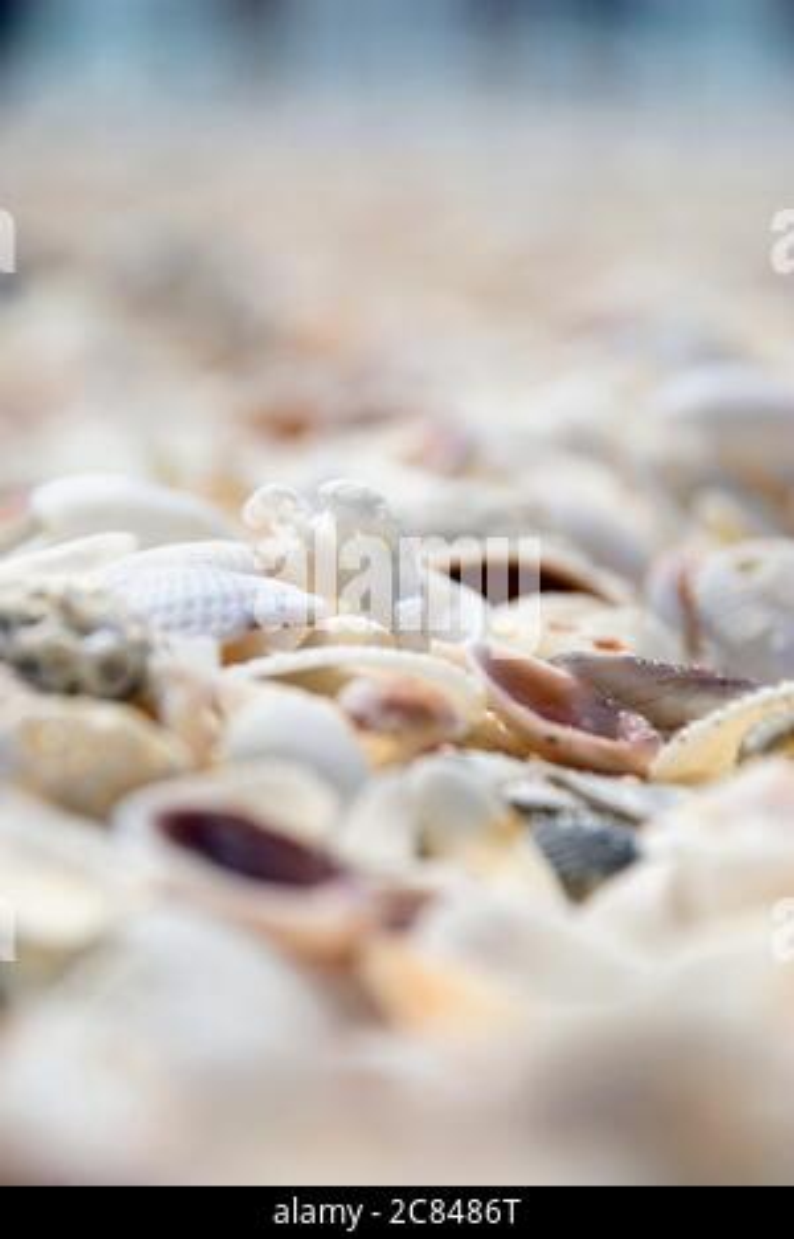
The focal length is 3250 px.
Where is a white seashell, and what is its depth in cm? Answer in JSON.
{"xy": [374, 663], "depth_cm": 36.3}
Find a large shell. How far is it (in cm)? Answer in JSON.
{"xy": [255, 856], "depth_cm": 29.7}
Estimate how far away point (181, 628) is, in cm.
36.4
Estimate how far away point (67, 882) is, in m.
0.292
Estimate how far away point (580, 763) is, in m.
0.373
